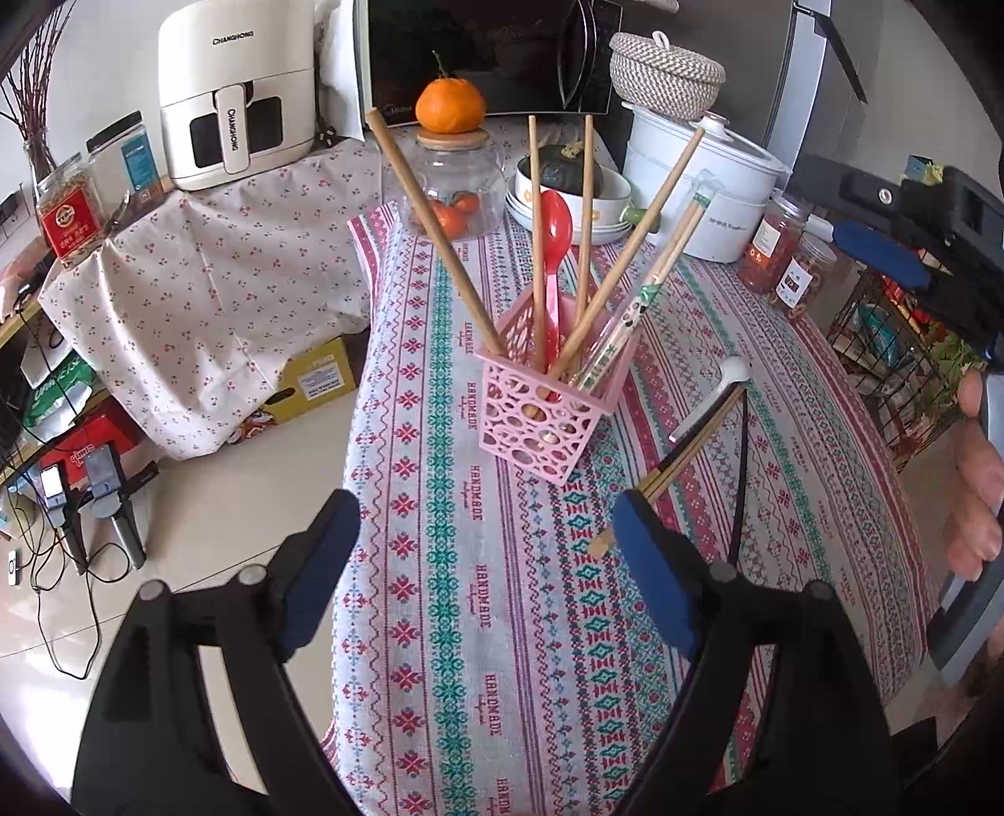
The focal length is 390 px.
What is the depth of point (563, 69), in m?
0.455
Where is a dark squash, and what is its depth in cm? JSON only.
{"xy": [563, 166], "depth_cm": 38.2}
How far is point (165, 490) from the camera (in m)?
0.516
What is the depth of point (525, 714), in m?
0.162
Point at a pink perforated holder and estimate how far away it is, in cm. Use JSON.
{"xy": [545, 440], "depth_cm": 22.8}
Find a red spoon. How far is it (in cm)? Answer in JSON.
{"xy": [556, 213], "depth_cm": 21.2}
